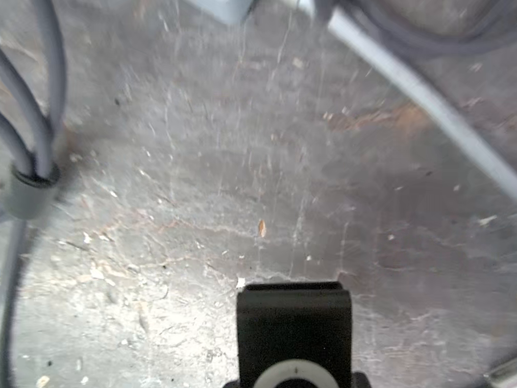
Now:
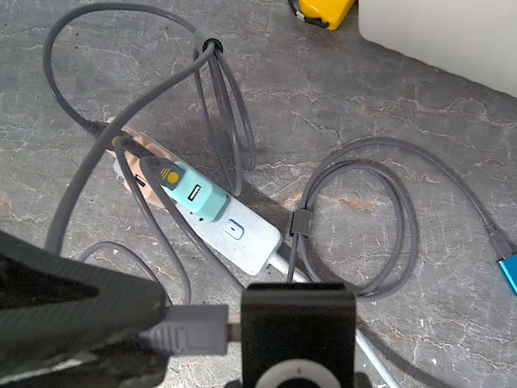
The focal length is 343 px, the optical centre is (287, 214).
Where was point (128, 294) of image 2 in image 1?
moved
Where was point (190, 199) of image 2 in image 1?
out of view
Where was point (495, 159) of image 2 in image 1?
out of view
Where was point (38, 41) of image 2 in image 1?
out of view
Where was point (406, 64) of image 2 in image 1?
out of view
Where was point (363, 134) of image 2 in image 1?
out of view
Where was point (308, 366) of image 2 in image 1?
moved
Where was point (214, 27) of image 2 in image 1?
out of view
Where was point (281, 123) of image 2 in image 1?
out of view
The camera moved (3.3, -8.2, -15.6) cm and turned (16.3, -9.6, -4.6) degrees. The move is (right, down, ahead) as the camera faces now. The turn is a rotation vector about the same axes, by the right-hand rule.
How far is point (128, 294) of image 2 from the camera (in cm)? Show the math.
Same point in image 1: it moved, so can't triangulate
Estimated depth: about 8.1 cm
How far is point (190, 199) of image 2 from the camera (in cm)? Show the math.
Same point in image 1: out of view, so can't triangulate
Estimated depth: about 26.1 cm
